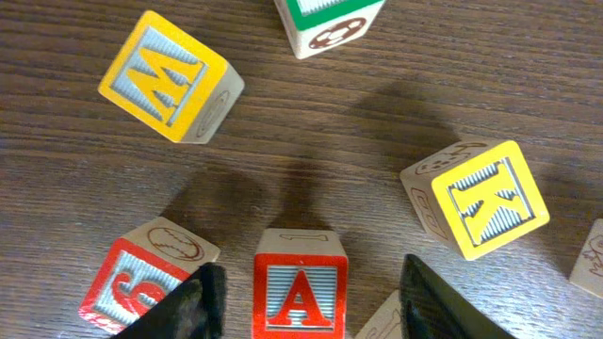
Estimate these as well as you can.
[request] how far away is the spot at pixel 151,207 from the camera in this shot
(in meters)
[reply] 0.128 m.
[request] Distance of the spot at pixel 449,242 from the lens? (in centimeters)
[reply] 10.4 cm.
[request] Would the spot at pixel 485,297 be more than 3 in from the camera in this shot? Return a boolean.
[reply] True
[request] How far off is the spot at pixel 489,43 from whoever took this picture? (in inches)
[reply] 4.9 in.
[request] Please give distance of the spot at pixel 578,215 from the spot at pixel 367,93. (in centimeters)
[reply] 10.4 cm.
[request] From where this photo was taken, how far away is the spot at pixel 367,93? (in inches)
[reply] 4.9 in.
